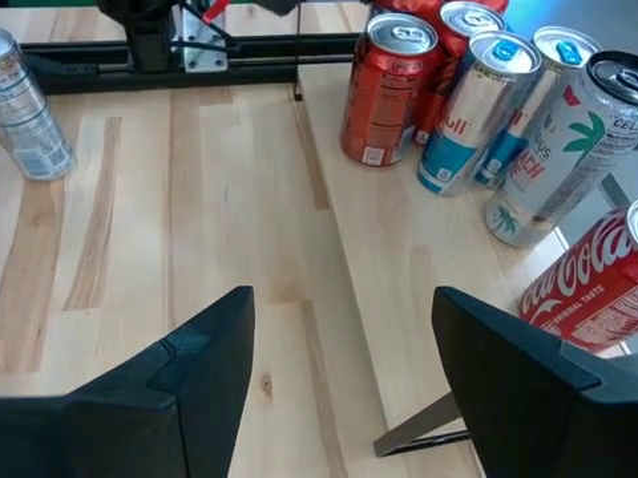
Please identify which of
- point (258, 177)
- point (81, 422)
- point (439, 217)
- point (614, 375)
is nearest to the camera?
point (81, 422)

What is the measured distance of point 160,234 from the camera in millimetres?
404

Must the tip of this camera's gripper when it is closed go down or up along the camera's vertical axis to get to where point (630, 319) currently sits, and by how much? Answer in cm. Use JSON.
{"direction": "down", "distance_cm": 3.0}

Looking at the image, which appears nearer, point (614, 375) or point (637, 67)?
point (614, 375)

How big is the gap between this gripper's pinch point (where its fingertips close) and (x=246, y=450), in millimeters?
250

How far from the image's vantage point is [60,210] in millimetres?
408

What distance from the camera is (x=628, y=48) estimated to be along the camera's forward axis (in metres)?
2.224

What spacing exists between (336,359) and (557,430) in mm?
299

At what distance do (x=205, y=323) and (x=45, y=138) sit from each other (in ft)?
1.308

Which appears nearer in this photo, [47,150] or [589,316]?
[589,316]

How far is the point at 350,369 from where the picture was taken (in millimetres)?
349

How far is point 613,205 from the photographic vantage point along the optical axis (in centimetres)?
160.7

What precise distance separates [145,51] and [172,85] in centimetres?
4.8

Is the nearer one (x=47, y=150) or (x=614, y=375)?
(x=614, y=375)

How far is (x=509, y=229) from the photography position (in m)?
0.357

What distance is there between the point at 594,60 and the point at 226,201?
0.320 metres

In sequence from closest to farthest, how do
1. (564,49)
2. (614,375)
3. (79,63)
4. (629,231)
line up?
(614,375), (629,231), (564,49), (79,63)

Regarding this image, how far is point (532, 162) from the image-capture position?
313 millimetres

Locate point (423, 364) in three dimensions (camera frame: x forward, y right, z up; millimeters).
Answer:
(311, 75, -90)

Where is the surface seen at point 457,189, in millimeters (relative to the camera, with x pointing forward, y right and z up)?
(388, 125, 45)

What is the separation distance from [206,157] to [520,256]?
32.4 centimetres

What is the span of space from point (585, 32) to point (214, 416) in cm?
287.0

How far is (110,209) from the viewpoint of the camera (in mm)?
414

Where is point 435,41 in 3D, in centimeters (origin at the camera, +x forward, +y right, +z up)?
(32.4, 8.8, 14.9)

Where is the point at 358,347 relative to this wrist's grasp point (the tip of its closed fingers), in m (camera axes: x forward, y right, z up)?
(0.251, 0.023, -0.073)

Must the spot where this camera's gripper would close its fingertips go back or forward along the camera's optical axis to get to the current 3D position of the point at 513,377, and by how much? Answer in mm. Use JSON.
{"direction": "back", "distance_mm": 36}

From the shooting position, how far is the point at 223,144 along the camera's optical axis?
475mm
